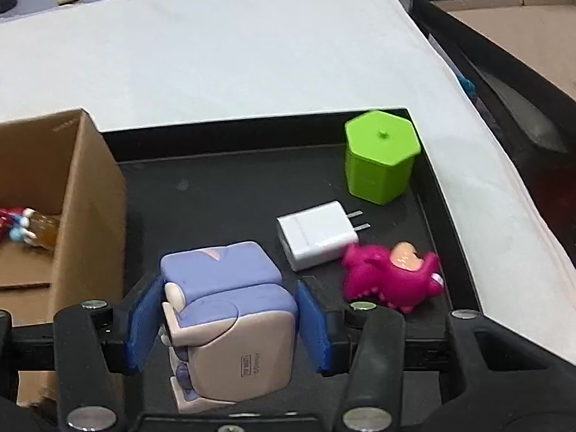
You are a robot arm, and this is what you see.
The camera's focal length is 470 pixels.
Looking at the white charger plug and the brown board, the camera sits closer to the white charger plug.
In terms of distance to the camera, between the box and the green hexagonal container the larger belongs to the green hexagonal container.
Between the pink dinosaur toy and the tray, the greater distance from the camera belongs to the tray.
